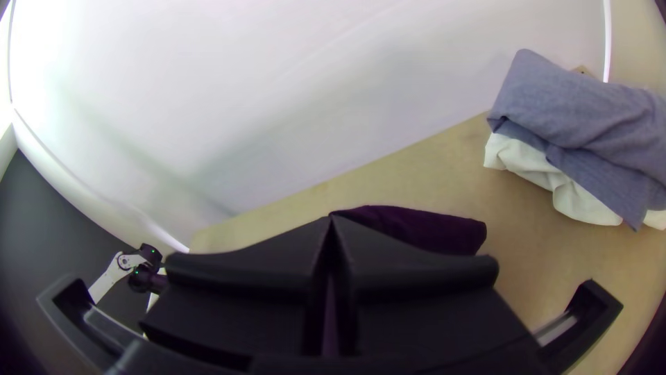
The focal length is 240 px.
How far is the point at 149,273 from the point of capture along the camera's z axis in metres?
0.431

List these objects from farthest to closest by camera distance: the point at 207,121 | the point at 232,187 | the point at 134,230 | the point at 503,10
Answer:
the point at 134,230 > the point at 232,187 > the point at 207,121 > the point at 503,10

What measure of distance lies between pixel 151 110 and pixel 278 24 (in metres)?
0.374

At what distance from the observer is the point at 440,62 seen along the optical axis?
1.232 feet

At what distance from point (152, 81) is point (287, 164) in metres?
0.385

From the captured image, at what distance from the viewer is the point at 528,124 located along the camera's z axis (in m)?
0.188

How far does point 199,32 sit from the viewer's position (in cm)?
32.9

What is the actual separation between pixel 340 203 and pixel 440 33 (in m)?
0.353

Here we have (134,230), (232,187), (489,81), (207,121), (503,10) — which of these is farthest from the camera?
(134,230)

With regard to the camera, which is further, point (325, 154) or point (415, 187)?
point (325, 154)

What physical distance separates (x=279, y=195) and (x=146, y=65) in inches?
19.51

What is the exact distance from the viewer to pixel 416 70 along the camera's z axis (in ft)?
1.284

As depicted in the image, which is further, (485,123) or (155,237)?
(155,237)

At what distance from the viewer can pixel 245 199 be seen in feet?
2.271

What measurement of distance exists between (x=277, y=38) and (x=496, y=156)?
36.8 centimetres

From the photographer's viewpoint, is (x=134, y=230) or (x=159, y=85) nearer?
(x=159, y=85)

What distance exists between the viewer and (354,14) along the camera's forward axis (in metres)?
0.325

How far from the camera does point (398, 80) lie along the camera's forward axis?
409 millimetres

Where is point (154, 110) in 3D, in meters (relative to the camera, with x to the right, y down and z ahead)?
(-0.426, -0.117, 0.440)

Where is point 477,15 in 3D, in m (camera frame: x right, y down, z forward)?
(0.248, -0.248, 0.299)

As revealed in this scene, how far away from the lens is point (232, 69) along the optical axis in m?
0.393

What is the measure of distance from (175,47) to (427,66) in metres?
0.473

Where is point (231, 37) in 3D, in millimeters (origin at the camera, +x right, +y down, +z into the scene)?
(-176, -210, 345)
